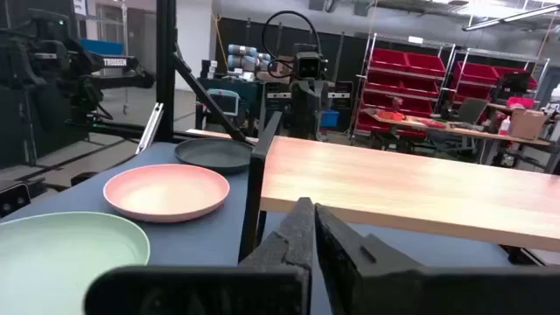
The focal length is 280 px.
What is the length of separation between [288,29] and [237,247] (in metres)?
4.78

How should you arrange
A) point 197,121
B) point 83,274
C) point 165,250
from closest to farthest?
point 83,274
point 165,250
point 197,121

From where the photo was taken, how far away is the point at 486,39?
14.298 feet

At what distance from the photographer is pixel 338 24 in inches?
179.33

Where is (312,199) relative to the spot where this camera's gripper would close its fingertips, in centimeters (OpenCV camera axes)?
(1.4, 1.2, 10.9)

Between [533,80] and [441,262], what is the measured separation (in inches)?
192.99

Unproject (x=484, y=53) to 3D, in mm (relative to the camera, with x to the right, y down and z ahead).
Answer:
(3063, -1589, 4226)

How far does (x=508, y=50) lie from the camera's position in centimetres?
434.3

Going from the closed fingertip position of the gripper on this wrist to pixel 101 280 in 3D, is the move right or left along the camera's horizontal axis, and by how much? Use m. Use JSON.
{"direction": "left", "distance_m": 0.034}

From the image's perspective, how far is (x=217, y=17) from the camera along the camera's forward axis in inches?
185.84

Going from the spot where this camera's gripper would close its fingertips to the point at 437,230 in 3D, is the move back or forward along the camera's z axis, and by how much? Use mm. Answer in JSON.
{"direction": "forward", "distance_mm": 103}

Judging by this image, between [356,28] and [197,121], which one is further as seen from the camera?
[356,28]

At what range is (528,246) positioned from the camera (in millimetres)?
212

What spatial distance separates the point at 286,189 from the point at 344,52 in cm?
473.4

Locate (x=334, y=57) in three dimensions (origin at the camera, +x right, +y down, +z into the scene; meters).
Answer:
(0.868, -1.646, 4.569)

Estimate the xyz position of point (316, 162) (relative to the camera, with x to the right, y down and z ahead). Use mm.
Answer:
(39, 3, 310)

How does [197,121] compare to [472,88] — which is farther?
[472,88]

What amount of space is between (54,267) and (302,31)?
4.84 m

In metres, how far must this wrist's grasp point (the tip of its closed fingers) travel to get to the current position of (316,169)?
0.18

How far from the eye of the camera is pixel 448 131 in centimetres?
279.4

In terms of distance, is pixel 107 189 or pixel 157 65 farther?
pixel 157 65

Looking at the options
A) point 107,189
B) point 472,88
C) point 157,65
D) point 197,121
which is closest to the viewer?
point 107,189

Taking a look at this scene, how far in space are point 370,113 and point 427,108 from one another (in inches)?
59.32

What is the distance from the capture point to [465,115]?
11.717 feet

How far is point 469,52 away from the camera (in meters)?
4.23

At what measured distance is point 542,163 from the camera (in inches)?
120.23

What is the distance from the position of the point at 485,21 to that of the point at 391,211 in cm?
555.4
